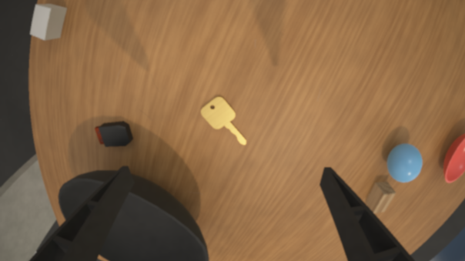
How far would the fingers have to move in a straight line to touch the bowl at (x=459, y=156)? ~0.375 m
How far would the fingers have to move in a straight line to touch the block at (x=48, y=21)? ~0.205 m
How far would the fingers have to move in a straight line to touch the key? ~0.084 m
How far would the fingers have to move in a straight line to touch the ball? ~0.183 m
